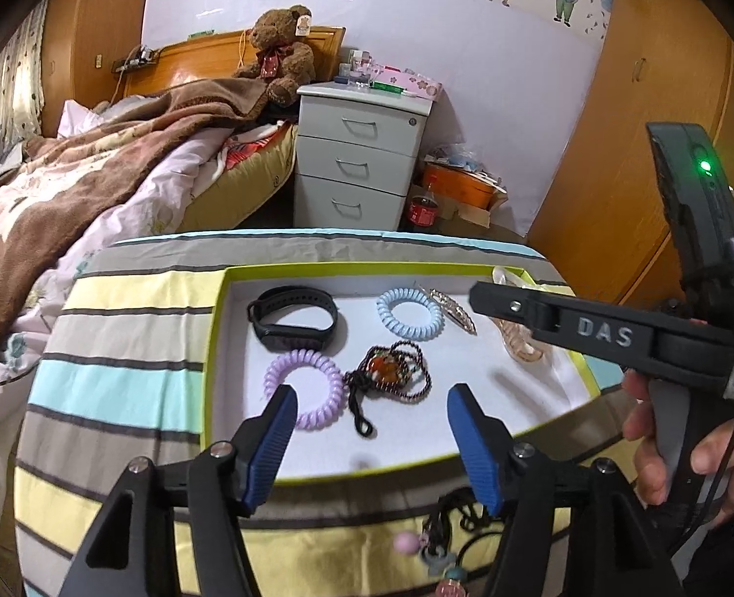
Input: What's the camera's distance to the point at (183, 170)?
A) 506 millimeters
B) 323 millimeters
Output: A
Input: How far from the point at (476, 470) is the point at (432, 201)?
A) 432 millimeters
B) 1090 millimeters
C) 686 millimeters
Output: B
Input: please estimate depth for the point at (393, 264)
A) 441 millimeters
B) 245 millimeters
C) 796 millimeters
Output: B
